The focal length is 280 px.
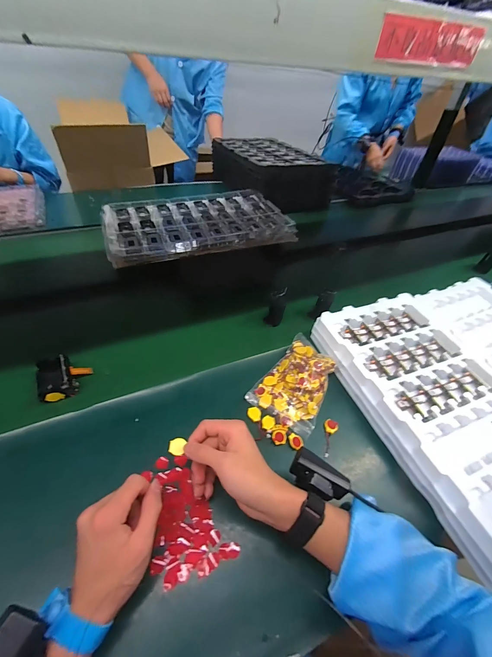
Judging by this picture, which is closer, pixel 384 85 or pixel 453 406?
pixel 453 406

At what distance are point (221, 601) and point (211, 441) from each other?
16.4cm

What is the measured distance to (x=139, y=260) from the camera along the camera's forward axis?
0.68m

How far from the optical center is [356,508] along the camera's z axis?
32.2 centimetres

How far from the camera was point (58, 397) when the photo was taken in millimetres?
448

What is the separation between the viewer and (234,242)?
29.80 inches

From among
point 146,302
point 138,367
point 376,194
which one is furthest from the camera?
point 376,194

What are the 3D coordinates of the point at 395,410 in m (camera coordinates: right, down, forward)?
(0.228, 0.124, 0.426)

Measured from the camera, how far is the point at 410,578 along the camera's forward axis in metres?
0.28

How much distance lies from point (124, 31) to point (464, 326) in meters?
0.73

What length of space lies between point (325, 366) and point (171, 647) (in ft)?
1.29

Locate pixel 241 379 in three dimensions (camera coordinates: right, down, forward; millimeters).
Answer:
(-7, 90, 493)

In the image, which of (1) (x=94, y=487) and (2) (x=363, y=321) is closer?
(1) (x=94, y=487)

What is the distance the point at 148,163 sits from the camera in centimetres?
108.8

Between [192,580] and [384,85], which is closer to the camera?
[192,580]

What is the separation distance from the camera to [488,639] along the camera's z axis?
23.1 cm

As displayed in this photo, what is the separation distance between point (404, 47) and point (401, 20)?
0.02 metres

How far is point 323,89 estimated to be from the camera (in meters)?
2.20

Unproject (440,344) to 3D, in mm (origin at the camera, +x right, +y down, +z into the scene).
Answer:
(379, 32, 545)

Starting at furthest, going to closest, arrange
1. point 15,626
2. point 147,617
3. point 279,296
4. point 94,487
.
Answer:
point 279,296
point 94,487
point 147,617
point 15,626

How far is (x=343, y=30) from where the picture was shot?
258mm

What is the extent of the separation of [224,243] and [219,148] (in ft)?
2.50

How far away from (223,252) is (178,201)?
0.28 m
